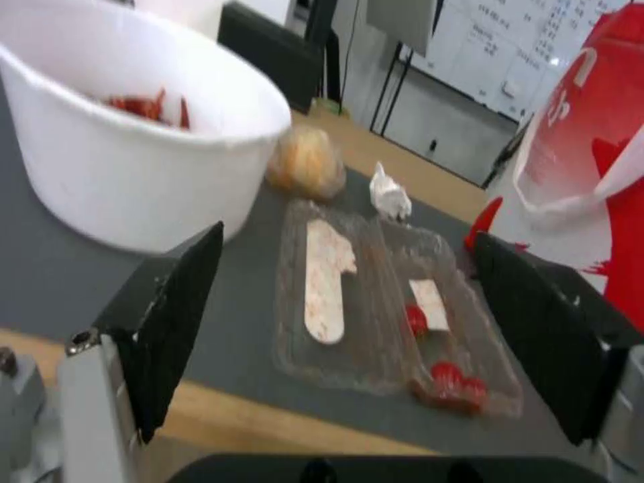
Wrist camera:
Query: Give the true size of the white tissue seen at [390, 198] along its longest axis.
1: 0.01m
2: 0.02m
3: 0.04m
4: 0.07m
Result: 4: 0.07m
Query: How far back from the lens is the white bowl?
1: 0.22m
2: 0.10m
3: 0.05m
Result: 1: 0.22m
